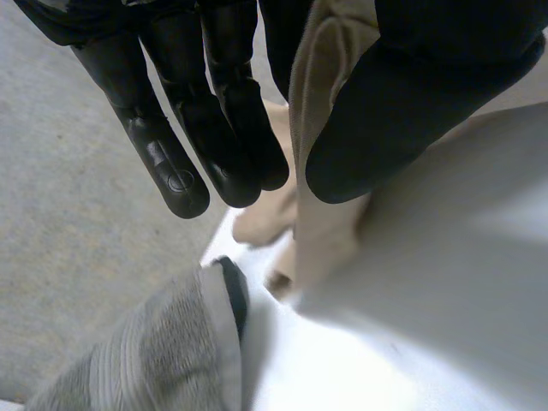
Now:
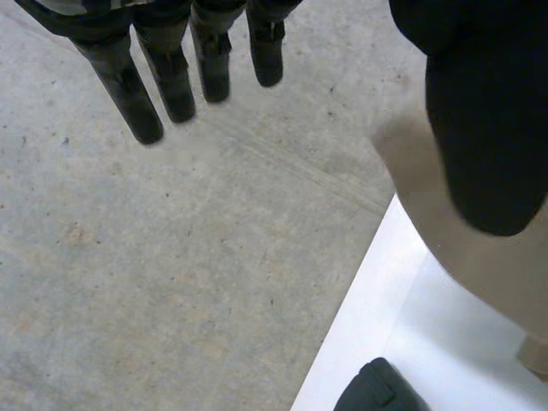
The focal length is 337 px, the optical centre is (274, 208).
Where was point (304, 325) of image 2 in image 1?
[184, 251]
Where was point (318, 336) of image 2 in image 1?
[196, 259]
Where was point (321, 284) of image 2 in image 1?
[199, 218]
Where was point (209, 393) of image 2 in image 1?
[101, 306]
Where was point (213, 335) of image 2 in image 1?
[105, 259]
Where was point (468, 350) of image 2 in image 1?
[269, 242]
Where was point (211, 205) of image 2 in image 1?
[103, 149]
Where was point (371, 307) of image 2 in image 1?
[231, 231]
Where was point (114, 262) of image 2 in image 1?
[5, 195]
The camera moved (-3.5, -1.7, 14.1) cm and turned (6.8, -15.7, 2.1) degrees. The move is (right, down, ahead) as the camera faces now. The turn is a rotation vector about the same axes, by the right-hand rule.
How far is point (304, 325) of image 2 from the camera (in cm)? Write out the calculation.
Same point in image 1: (184, 251)
Lens distortion: small
Without the rotation = (184, 251) rotated by (-6.8, 15.7, -2.1) degrees = (280, 292)
Disparity in y = 292 - 325 = -33 px
Pixels from centre = 292 - 208 = 84 px
Depth = (focal length · move down - pixels from centre · move ahead) / disparity = (337 · (-1.7) - 84 · 14.1) / (-33) = (-572.9 - 1184.4) / (-33) = -1757.3 / (-33) = 53.3 cm
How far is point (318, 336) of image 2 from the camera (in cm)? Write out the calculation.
Same point in image 1: (196, 259)
Lens distortion: small
Without the rotation = (196, 259) rotated by (-6.8, 15.7, -2.1) degrees = (292, 300)
Disparity in y = 300 - 336 = -36 px
Pixels from centre = 300 - 208 = 92 px
Depth = (focal length · move down - pixels from centre · move ahead) / disparity = (337 · (-1.7) - 92 · 14.1) / (-36) = (-572.9 - 1297.2) / (-36) = -1870.1 / (-36) = 51.9 cm
